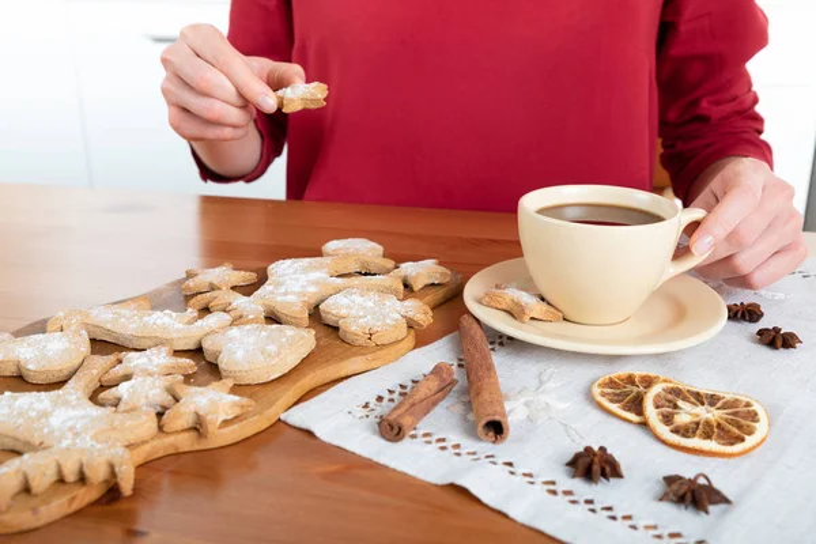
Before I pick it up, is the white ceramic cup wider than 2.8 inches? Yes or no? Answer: yes
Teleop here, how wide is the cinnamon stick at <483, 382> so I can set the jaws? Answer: approx. 0.6 inches
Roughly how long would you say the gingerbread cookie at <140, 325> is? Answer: approx. 4.1 inches
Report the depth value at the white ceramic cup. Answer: approx. 27.6 inches
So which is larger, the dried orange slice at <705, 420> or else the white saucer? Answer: the white saucer
